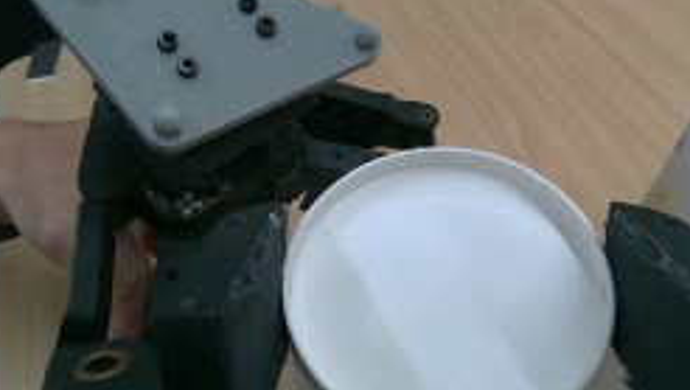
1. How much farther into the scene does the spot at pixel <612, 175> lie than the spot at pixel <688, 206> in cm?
20.1 cm.
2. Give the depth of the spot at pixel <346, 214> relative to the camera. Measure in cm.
9.9 cm.
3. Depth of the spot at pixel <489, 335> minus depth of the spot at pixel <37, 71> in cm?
-41.2 cm.
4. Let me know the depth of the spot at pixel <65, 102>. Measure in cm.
46.9 cm.
